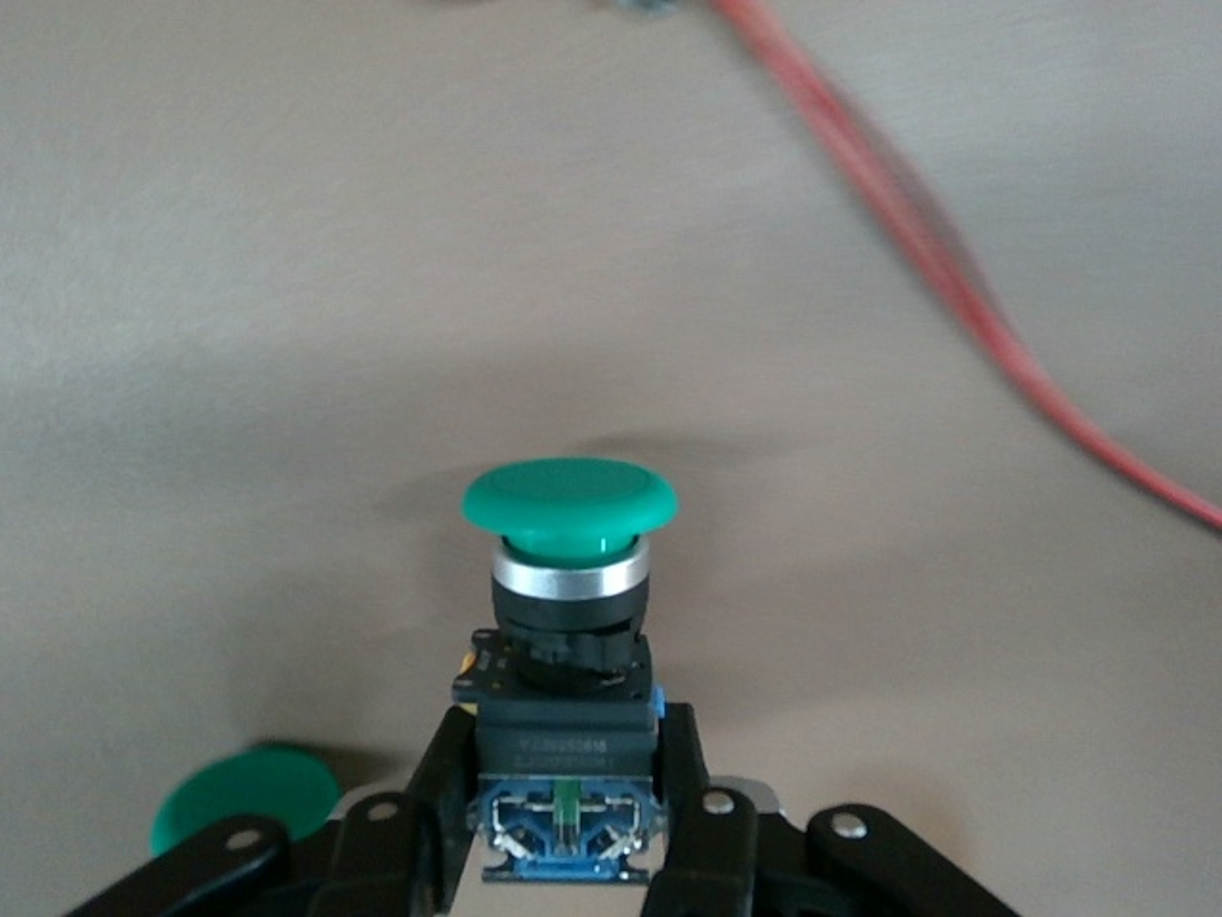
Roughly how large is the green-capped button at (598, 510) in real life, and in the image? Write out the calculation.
Physical size ≈ 3.8 cm
Edge pixels: (467, 517), (677, 506)
Size in pixels = √((677 − 467)² + (517 − 506)²) = 210 px
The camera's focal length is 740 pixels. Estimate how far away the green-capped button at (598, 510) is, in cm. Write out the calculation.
Depth = focal length × physical size ÷ size in pixels = 740 × 3.8 ÷ 210 = 13.4 cm
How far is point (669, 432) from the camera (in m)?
0.167
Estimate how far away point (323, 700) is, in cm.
18.1
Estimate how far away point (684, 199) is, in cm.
15.4
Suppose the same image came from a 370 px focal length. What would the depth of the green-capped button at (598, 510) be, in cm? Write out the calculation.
Depth = focal length × physical size ÷ size in pixels = 370 × 3.8 ÷ 210 = 6.7 cm
